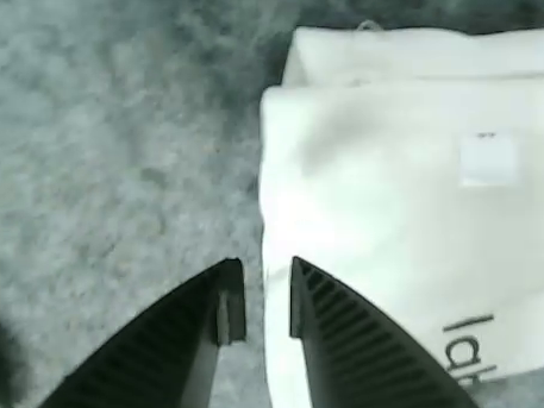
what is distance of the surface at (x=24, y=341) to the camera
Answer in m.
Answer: The surface at (x=24, y=341) sits about 0.183 m away.
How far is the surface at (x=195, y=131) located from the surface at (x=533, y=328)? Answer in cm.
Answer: Around 15.0 cm, point to point.
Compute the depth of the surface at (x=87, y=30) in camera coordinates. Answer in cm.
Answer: I'd estimate 12.2 cm.
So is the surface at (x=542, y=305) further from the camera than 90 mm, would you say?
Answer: yes
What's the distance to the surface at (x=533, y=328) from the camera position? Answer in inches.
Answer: Depth: 8.0 in.
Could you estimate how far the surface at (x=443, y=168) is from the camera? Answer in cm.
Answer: 15.4 cm, roughly.
